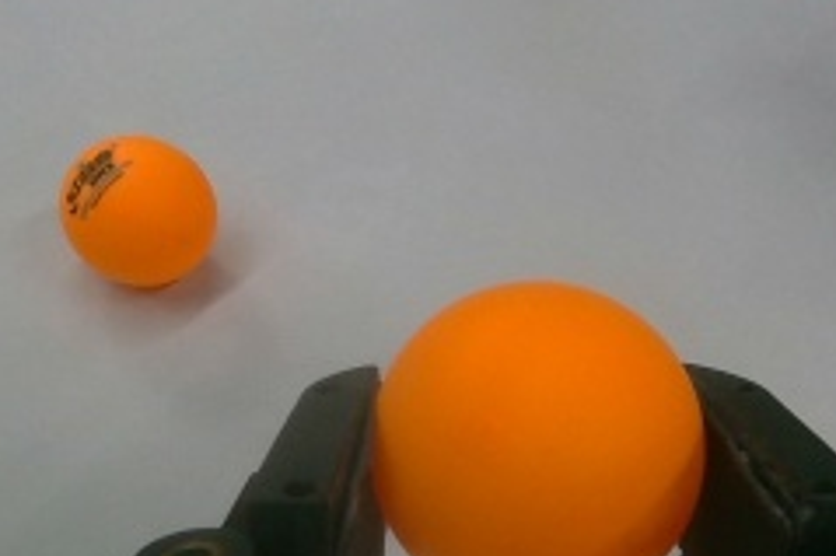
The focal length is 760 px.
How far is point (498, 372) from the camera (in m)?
0.071
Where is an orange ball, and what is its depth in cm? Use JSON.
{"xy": [138, 201], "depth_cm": 19.2}
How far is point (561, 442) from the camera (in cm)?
6.9
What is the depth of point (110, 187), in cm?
18.9
